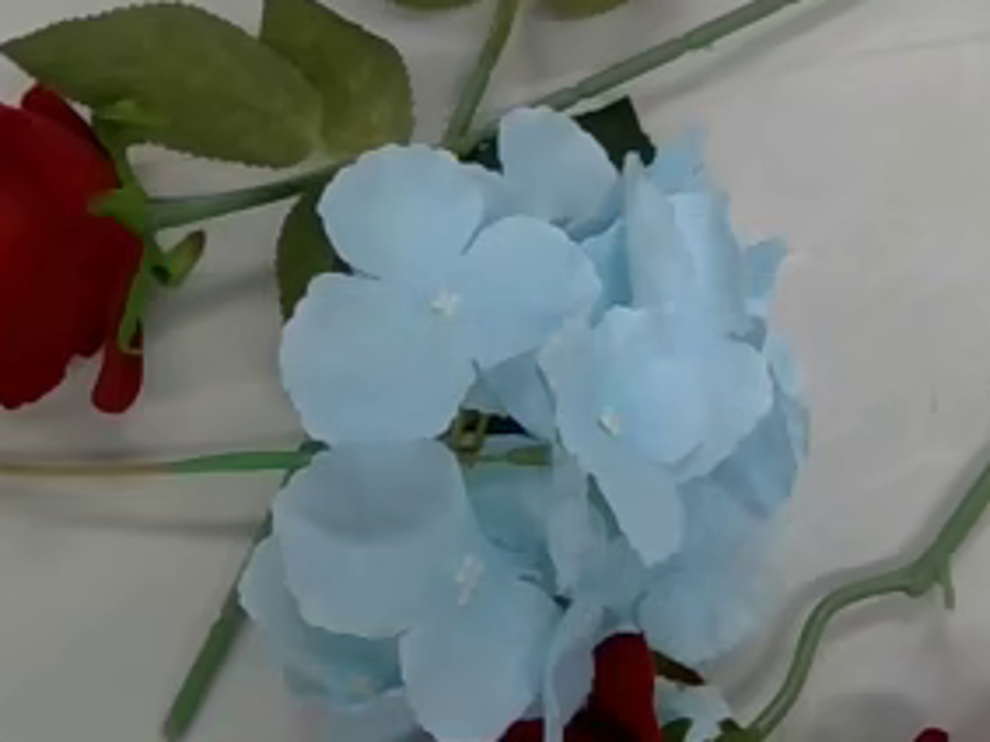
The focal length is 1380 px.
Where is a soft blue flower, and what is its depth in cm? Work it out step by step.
Location: (432, 281)
Endpoints: (324, 196), (474, 376)
Apparent size = √((474 − 324)² + (376 − 196)²) = 234 px
Real size ≈ 4.5 cm
Distance = focal length × real size / apparent size = 1380 × 4.5 / 234 = 26.5 cm
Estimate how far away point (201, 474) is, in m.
0.35
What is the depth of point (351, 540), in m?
0.26
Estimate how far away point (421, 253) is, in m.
0.27
